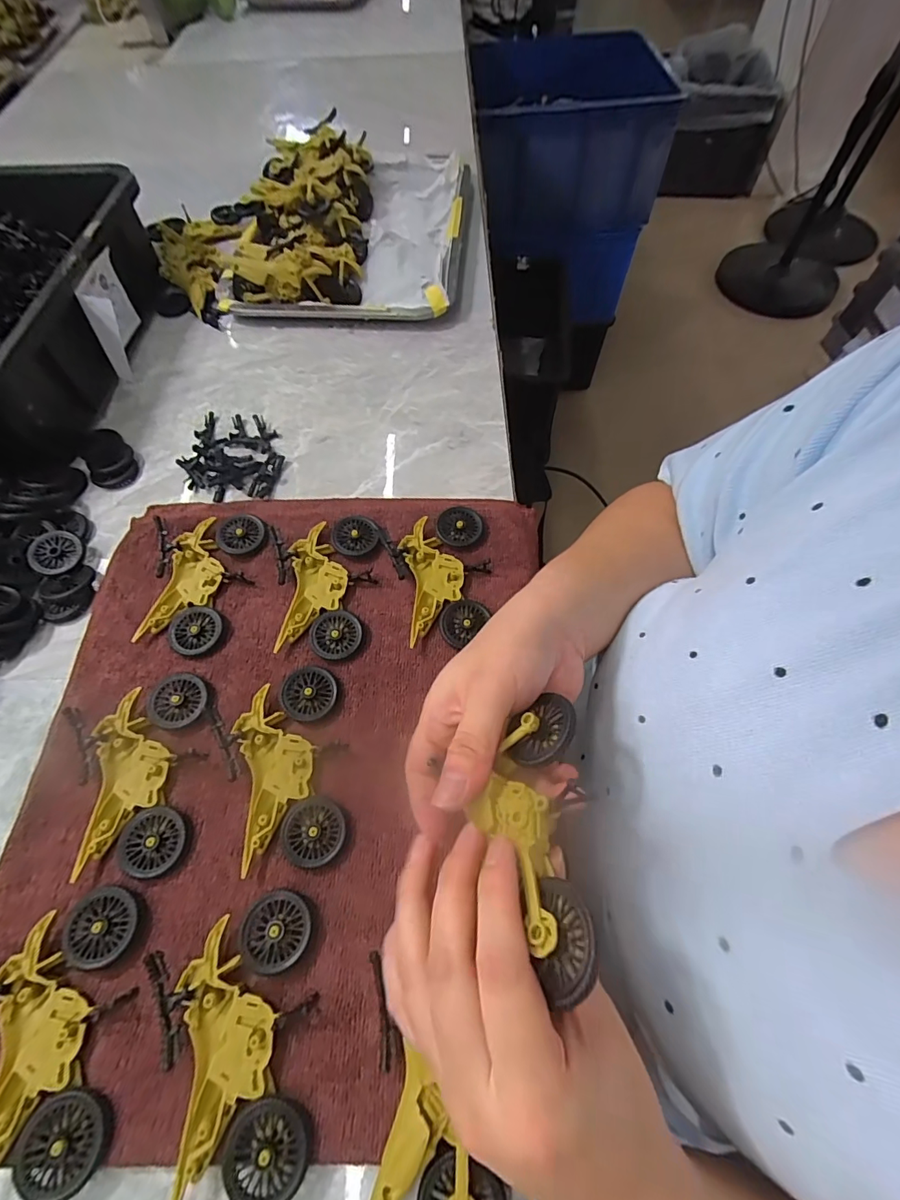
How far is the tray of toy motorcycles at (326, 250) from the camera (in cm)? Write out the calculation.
Endpoints: (222, 255), (462, 253)
Real size ≈ 28.9 cm
Size in the image = √((462 − 222)² + (255 − 253)²) = 240 px
Focal length ≈ 480 px
Depth = focal length × real size ÷ size in the image = 480 × 28.9 ÷ 240 = 57.8 cm
